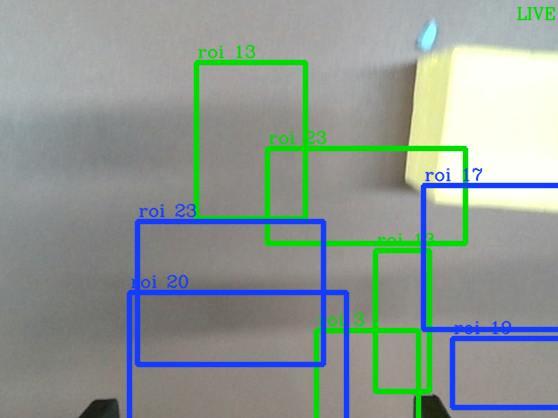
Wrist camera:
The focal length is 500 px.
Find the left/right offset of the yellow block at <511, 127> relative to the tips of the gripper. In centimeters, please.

9.3 centimetres right

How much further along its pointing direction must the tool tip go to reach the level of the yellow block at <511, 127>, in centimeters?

4.0 centimetres

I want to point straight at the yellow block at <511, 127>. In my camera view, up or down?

up

